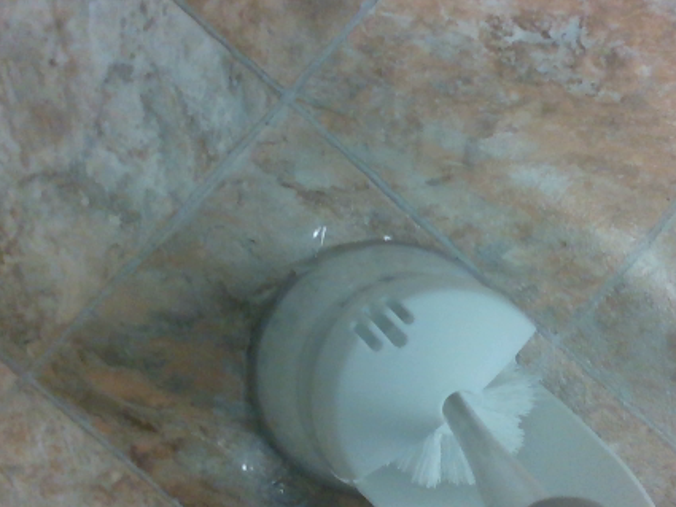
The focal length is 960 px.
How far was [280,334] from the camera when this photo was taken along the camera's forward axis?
485 mm

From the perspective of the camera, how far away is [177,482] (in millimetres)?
509

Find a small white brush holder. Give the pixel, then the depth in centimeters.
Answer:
[357,367], 34.6 centimeters

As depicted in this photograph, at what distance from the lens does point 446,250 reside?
525mm

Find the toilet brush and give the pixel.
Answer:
(460,442)

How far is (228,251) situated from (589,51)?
228mm

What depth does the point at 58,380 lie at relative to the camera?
0.505 m

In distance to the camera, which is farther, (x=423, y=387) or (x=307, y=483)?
(x=307, y=483)

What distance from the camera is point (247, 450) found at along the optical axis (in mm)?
512

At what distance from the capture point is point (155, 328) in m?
0.510

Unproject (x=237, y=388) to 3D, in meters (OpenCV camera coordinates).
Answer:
(-0.053, 0.072, 0.513)

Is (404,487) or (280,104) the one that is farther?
(280,104)

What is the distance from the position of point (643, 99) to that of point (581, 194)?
6.5 cm

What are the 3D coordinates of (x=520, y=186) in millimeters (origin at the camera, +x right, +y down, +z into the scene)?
(100, -37, 527)

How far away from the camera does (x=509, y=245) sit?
527 millimetres

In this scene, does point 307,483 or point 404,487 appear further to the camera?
point 307,483

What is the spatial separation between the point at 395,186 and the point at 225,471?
17.7 cm

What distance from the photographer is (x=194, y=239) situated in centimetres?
51.3

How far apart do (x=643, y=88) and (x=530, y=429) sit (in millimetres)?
218
